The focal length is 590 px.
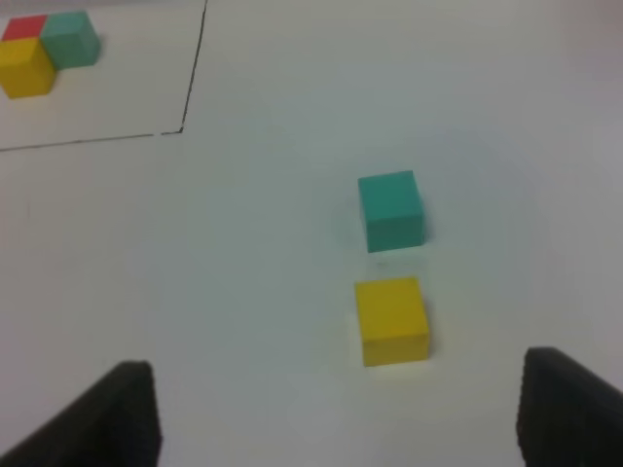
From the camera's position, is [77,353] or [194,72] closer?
[77,353]

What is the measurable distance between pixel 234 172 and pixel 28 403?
0.212 meters

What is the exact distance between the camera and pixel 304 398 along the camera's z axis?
0.350 meters

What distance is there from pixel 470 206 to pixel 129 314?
0.245 metres

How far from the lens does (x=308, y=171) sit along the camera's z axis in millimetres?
456

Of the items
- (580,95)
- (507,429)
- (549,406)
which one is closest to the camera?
(549,406)

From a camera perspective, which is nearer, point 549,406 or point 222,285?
point 549,406

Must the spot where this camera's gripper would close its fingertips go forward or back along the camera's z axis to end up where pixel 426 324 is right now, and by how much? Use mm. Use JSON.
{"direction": "forward", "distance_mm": 215}

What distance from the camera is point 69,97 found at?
528mm

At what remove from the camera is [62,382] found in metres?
0.369

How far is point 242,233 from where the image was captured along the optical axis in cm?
42.6

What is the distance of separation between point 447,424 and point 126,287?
227mm

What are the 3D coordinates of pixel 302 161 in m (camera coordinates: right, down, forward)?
(-0.009, -0.057, 0.462)

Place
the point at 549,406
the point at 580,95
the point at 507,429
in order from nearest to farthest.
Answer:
the point at 549,406 < the point at 507,429 < the point at 580,95

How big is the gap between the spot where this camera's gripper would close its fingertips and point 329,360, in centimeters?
24.7

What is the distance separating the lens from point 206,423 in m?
0.346

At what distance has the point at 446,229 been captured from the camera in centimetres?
41.1

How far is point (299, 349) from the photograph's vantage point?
36.8cm

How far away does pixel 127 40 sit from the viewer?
571 mm

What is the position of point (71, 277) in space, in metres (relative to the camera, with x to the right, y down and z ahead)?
(-0.169, 0.030, 0.417)

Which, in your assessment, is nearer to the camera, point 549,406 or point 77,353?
point 549,406

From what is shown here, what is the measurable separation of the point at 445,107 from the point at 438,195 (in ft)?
0.306

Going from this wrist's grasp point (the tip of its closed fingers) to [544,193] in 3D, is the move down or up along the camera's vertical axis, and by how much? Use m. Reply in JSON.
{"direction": "up", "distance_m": 0.059}

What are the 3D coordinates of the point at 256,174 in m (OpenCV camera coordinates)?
(-0.044, -0.046, 0.459)

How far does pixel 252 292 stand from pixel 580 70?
32.9 centimetres

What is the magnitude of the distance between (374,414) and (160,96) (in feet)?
1.090

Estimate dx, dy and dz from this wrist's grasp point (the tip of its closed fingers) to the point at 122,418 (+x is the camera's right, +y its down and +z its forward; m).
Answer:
(-0.034, 0.001, -0.020)
